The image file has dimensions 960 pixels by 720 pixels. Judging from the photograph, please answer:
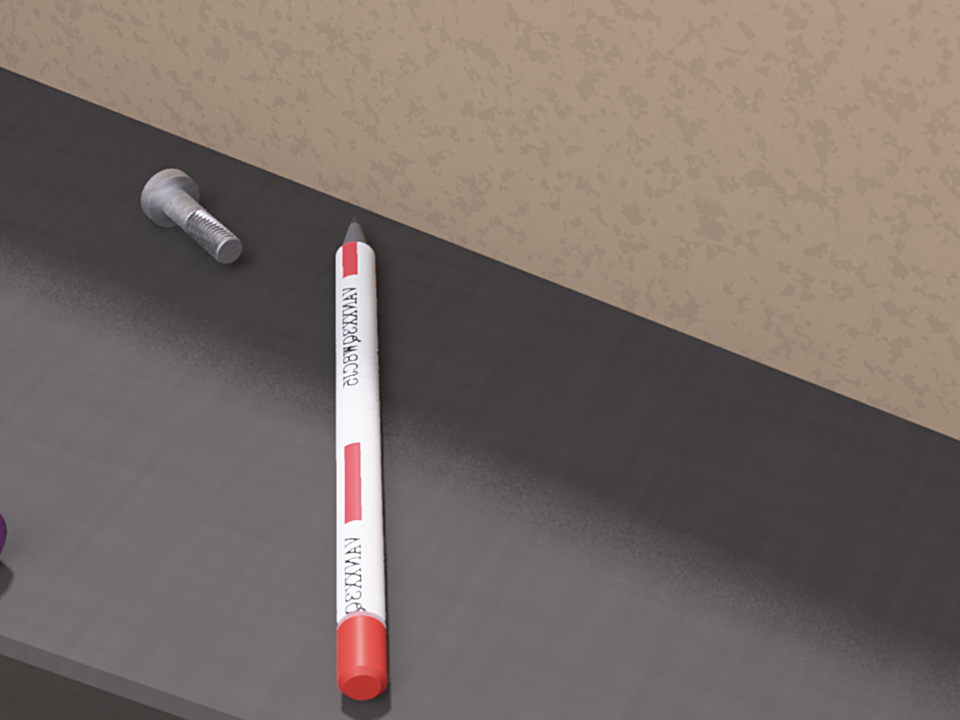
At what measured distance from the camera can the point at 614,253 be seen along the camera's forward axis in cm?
38.0

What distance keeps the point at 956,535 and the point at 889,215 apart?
0.179 feet

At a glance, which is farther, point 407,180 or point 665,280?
point 407,180

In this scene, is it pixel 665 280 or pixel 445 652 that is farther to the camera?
pixel 665 280

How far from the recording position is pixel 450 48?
1.232 feet

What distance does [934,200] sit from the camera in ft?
1.09

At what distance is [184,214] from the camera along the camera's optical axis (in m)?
0.40

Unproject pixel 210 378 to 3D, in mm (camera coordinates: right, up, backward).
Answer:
(-49, -3, -371)

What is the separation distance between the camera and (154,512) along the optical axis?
344 millimetres

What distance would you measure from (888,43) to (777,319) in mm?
63

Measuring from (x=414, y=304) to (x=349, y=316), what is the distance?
0.02 metres

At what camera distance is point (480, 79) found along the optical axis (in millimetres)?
375

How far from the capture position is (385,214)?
1.347 feet

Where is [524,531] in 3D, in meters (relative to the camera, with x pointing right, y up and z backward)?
(0.007, -0.029, -0.339)

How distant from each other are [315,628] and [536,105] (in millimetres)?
108

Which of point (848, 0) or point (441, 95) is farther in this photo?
point (441, 95)

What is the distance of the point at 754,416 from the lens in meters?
0.36
